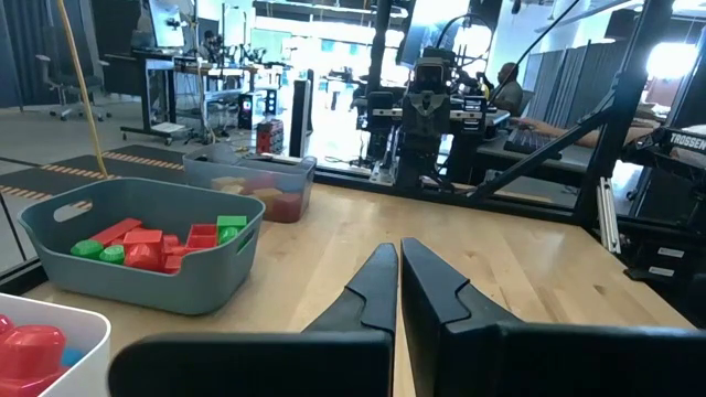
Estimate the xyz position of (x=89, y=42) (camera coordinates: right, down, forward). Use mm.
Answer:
(-2673, -1605, 3548)

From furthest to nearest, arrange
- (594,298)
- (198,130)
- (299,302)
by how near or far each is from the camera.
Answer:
1. (198,130)
2. (594,298)
3. (299,302)

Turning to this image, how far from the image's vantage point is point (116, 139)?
3498 mm

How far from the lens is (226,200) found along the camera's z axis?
1.381 ft

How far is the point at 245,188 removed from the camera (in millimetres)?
546

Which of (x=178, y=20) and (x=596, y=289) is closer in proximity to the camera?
(x=596, y=289)

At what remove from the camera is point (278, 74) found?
3943mm

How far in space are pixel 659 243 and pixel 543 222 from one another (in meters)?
0.245

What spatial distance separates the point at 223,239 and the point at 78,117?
192.88 inches

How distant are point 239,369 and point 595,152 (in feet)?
2.845

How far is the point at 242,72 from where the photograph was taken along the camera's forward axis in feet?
12.702

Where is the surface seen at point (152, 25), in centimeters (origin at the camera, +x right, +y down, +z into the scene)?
(-189.3, -164.3, 329.3)

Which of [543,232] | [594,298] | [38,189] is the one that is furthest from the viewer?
[38,189]

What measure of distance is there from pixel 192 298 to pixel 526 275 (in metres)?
0.419

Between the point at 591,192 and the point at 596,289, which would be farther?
the point at 591,192

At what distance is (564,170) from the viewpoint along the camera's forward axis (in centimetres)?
112.1

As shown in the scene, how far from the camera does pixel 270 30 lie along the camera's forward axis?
3889 mm

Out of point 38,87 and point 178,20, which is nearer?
point 178,20

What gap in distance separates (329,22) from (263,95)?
3.523 ft

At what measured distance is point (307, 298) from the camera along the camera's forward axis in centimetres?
38.1

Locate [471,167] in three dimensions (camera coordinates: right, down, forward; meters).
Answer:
(0.391, -0.119, 1.207)

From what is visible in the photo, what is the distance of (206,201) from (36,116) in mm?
4899

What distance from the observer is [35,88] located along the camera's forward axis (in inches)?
155.58
